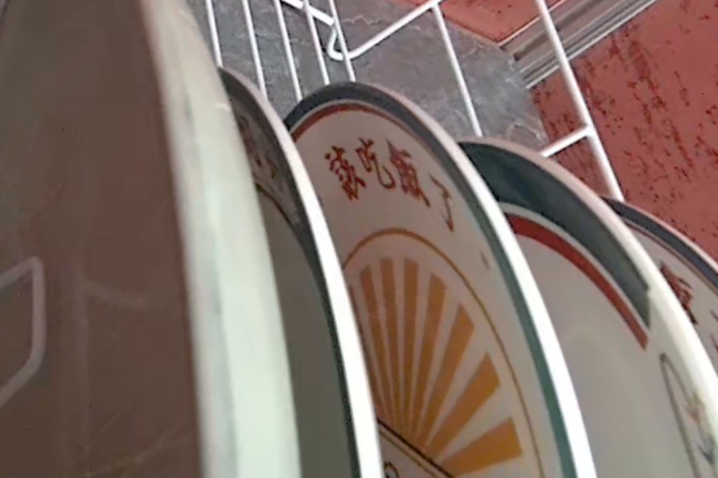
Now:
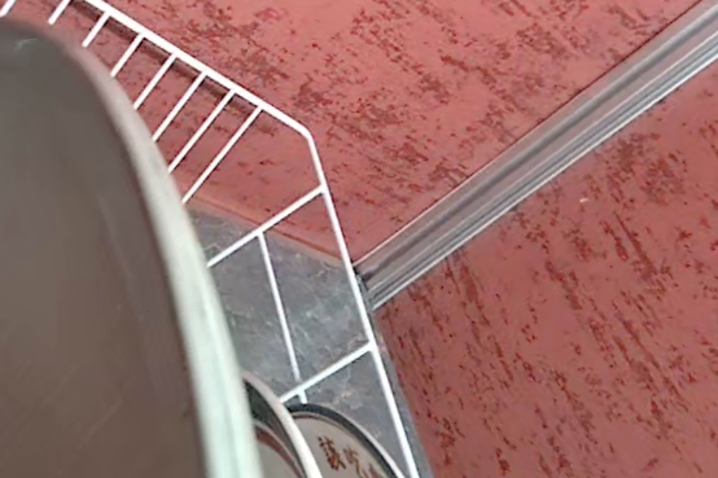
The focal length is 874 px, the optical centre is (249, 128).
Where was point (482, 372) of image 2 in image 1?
[654, 160]
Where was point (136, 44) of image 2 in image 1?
out of view
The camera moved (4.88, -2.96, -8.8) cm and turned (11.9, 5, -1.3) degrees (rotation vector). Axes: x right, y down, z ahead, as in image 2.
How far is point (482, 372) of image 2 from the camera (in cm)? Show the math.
In image 1: (654, 160)
Lens distortion: small, but non-square pixels can throw off triangulation
Estimated depth: about 79.0 cm
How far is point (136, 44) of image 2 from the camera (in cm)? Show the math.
In image 1: out of view, so can't triangulate
Estimated depth: about 56.6 cm
